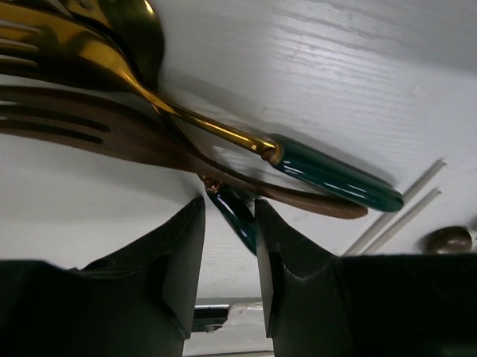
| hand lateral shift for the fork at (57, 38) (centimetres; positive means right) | -3.8 |
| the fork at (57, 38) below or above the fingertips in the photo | above |
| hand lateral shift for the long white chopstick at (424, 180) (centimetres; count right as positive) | 9.5 |
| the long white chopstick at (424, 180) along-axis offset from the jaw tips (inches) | 0.3 |
